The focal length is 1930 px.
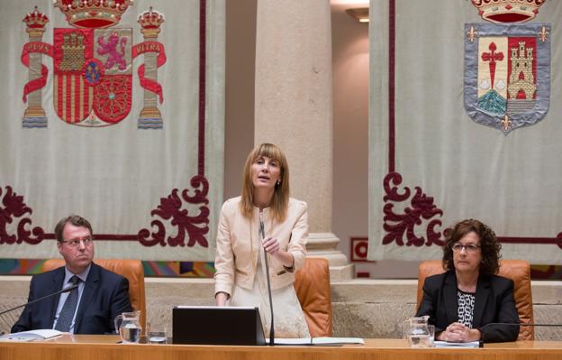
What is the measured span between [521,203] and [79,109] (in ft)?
9.59

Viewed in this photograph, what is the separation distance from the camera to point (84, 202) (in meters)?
12.5

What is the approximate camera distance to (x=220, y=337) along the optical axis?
7.00 metres

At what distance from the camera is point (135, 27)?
12.5 meters

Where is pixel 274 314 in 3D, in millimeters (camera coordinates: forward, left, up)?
(8352, 29, -581)

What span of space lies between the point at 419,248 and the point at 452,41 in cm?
130

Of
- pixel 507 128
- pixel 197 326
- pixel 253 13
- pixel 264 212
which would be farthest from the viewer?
pixel 253 13

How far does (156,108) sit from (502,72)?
2253 millimetres

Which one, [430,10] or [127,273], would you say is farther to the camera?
[430,10]

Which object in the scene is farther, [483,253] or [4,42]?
[4,42]

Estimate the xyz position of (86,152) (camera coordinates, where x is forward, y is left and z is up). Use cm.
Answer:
(1255, 126, 18)

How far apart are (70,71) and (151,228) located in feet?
3.76

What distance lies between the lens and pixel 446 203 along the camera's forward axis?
11930mm

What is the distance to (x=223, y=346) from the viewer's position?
6.90 m

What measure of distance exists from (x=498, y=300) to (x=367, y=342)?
4.94ft

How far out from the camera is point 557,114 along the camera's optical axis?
11820 millimetres

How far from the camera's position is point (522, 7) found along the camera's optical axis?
1188 centimetres

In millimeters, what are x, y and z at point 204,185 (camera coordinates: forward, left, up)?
(12359, 488, -35)

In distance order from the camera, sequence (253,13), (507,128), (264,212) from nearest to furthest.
(264,212), (507,128), (253,13)

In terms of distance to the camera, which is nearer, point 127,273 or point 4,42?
point 127,273

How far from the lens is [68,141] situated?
41.2ft

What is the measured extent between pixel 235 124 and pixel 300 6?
627 centimetres

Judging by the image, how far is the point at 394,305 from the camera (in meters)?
11.7
